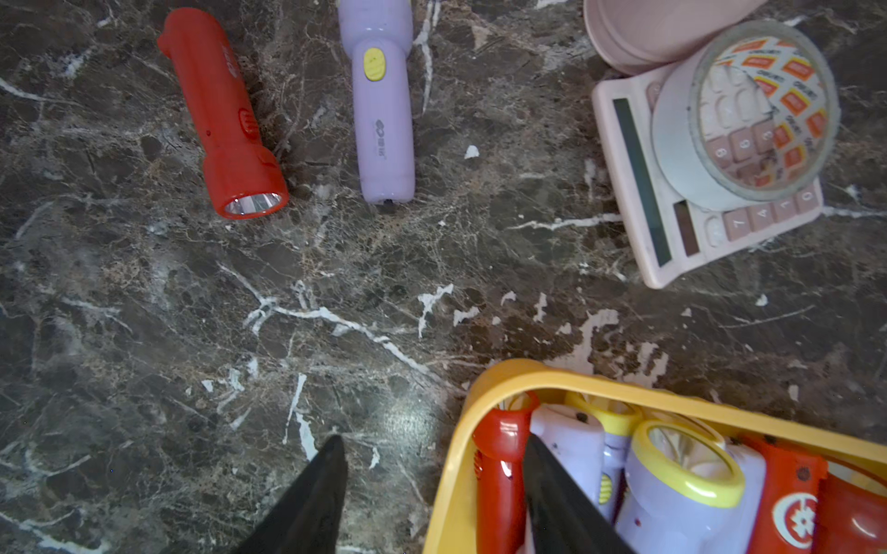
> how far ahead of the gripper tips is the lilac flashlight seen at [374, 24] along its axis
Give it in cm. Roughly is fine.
Roughly 16 cm.
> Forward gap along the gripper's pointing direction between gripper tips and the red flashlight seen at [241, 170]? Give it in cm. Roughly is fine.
Roughly 13 cm.
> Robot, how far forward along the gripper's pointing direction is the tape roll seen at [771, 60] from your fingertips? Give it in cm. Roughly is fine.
Roughly 15 cm.
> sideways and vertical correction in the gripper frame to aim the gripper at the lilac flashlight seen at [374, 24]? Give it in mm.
Left 35 mm, up 128 mm.
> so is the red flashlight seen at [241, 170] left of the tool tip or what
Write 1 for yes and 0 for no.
1
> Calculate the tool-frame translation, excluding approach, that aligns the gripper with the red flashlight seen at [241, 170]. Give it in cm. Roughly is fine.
Left 12 cm, up 6 cm.
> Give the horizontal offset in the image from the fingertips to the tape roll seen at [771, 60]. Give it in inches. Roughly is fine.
Right 8 in.
